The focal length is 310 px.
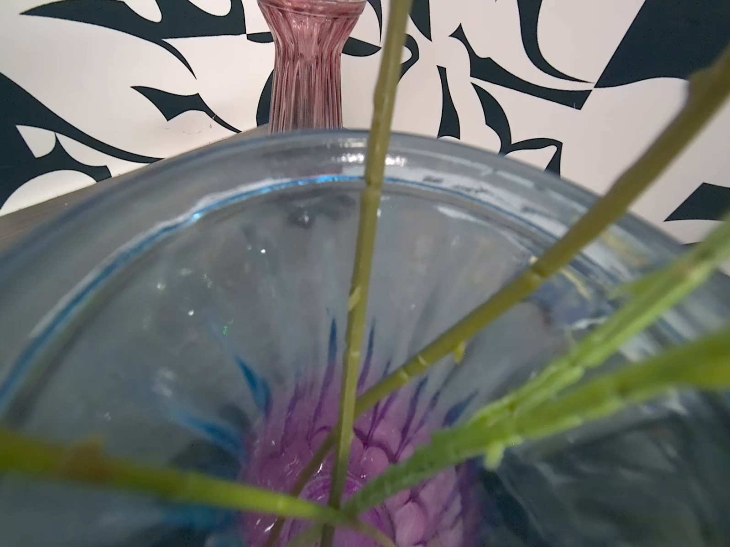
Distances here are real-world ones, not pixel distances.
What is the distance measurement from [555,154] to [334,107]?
0.368 metres

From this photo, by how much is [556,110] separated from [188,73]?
21.55 inches

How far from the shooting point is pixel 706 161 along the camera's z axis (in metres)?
0.399

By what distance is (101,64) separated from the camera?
0.352m

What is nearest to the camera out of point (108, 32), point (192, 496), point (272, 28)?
point (192, 496)

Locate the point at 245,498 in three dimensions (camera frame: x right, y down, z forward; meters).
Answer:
(-0.041, 0.072, 0.105)

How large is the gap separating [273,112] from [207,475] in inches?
12.51

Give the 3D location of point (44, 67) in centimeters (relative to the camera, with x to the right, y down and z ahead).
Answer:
(-36.0, -21.6, 31.4)

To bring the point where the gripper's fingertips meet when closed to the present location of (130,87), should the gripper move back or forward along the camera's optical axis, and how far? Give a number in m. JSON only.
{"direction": "forward", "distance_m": 0.291}

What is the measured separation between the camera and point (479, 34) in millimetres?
455

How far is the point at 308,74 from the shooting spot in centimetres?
27.2

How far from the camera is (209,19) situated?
0.427m

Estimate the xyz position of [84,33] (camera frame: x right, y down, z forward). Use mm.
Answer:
(-327, -261, 328)

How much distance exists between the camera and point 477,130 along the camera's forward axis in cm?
52.4

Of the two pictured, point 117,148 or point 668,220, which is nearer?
point 117,148

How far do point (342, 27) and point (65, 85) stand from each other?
0.347 metres

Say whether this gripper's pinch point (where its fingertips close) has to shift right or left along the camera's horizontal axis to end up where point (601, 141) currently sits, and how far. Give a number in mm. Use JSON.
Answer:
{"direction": "right", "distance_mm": 336}

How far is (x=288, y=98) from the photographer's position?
28.9 cm

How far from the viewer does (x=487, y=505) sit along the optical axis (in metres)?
0.067

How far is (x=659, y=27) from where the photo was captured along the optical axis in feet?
1.186

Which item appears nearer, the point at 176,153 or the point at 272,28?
the point at 272,28

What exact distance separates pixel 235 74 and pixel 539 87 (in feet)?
1.573

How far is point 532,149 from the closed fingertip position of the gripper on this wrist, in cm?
53.4

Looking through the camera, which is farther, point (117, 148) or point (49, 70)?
point (117, 148)

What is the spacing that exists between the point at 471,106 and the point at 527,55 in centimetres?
9.5

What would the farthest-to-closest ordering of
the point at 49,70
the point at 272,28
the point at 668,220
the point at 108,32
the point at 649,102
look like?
the point at 668,220 → the point at 649,102 → the point at 108,32 → the point at 49,70 → the point at 272,28

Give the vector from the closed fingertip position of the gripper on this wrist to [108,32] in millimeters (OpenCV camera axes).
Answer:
(-306, -321, 247)
